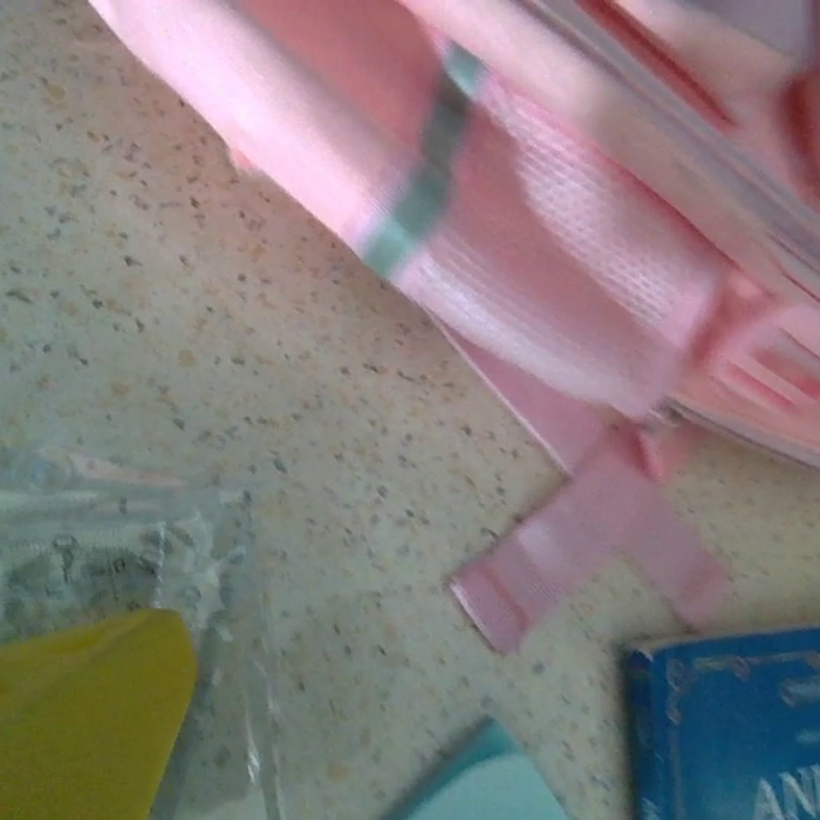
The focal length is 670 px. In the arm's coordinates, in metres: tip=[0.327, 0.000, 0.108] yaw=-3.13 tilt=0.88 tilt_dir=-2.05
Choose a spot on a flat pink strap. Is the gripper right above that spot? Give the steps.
Flat pink strap: pixel (585, 547)
Where the gripper would land: (341, 625)
Gap right in the picture ≈ 0.075 m
Gap up in the picture ≈ 0.023 m
Picture right, in the arm's axes = (cos(yaw), sin(yaw)) = (cos(-3.13), sin(-3.13)) = (-1.000, -0.012)
Picture up, in the arm's axes = (-sin(yaw), cos(yaw)) = (0.012, -1.000)
Move = gap right · picture right + gap up · picture up = 0.075 · (-1.000, -0.012) + 0.023 · (0.012, -1.000) = (-0.075, -0.024) m
Target = tip + move = (0.327, 0.000) + (-0.075, -0.024) = (0.252, -0.024) m
Length of the move = √((-0.075)² + (-0.024)²) = 0.079 m
Lined up (within 0.02 m)? 0.079 ≥ 0.02, so no
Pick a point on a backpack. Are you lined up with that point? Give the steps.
Backpack: pixel (680, 222)
Where the gripper would land: (341, 625)
Gap right in the picture ≈ 0.056 m
Gap up in the picture ≈ 0.095 m
Picture right, in the arm's axes = (cos(yaw), sin(yaw)) = (cos(-3.13), sin(-3.13)) = (-1.000, -0.012)
Picture up, in the arm's axes = (-sin(yaw), cos(yaw)) = (0.012, -1.000)
Move = gap right · picture right + gap up · picture up = 0.056 · (-1.000, -0.012) + 0.095 · (0.012, -1.000) = (-0.055, -0.096) m
Target = tip + move = (0.327, 0.000) + (-0.055, -0.096) = (0.272, -0.096) m
Length of the move = √((-0.055)² + (-0.096)²) = 0.111 m
Lined up (within 0.02 m)? 0.111 ≥ 0.02, so no
